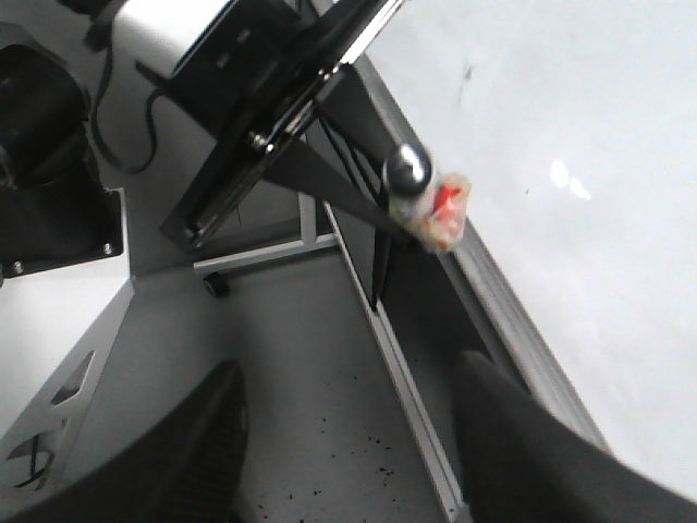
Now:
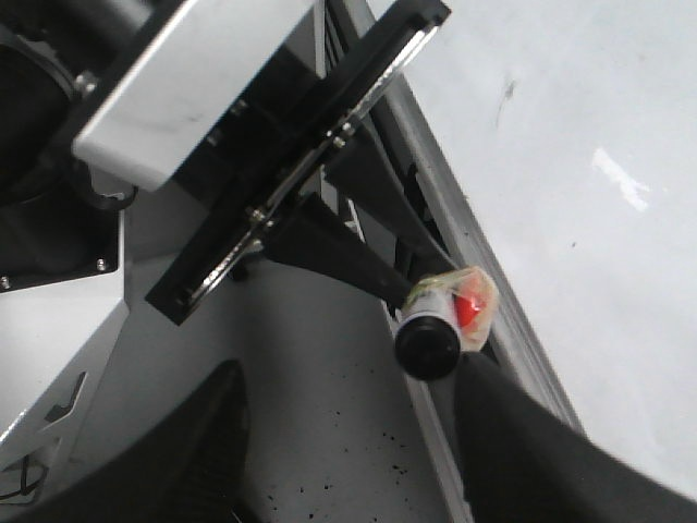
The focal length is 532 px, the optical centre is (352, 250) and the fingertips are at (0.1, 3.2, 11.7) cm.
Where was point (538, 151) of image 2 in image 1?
[494, 121]
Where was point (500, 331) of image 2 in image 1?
[471, 271]
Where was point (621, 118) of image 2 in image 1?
[559, 85]
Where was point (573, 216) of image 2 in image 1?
[525, 169]
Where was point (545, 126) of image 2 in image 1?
[498, 100]
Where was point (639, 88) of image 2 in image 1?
[572, 61]
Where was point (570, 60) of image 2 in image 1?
[516, 44]
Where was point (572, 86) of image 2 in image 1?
[518, 65]
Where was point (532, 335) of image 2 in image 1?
[497, 270]
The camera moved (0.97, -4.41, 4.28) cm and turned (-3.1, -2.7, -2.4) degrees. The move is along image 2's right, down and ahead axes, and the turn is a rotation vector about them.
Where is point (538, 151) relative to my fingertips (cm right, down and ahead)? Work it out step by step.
Same point in image 1: (494, 121)
Lens distortion: small
Corrected for the turn = (494, 121) rotated by (3.1, 2.7, 2.4) degrees = (530, 95)
Parallax in y = 95 - 151 = -56 px
Pixels from centre = 95 - 250 = -155 px
Depth = (focal length * move down - pixels from centre * move ahead) / parallax = (532 * (-4.41) - (-155) * 4.28) / (-56) = (-2346.12 - (-663.4)) / (-56) = -1682.72 / (-56) = 30.0 cm
Right of the camera = (x - centre x) * depth / focal length = (538 - 352) * 30.0 / 532 = 10.5 cm
Down from the camera = (y - centre y) * depth / focal length = (151 - 250) * 30.0 / 532 = -5.6 cm
Offset = (right, down, depth) - fingertips = (10.5, -5.6, 30.0) - (0.1, 3.2, 11.7) = (10.4, -8.8, 18.3) cm
Is that point where the fingertips would close? no
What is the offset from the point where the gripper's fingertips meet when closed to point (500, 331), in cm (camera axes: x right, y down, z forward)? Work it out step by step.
Same point in image 1: (471, 271)
Lens distortion: small
Corrected for the turn = (471, 271) rotated by (3.1, 2.7, 2.4) degrees = (497, 248)
Parallax in y = 248 - 331 = -83 px
Pixels from centre = 248 - 250 = -2 px
Depth = (focal length * move down - pixels from centre * move ahead) / parallax = (532 * (-4.41) - (-2) * 4.28) / (-83) = (-2346.12 - (-8.56)) / (-83) = -2337.56 / (-83) = 28.2 cm
Right of the camera = (x - centre x) * depth / focal length = (500 - 352) * 28.2 / 532 = 7.8 cm
Down from the camera = (y - centre y) * depth / focal length = (331 - 250) * 28.2 / 532 = 4.3 cm
Offset = (right, down, depth) - fingertips = (7.8, 4.3, 28.2) - (0.1, 3.2, 11.7) = (7.7, 1.1, 16.5) cm
Is that point where the fingertips would close? no
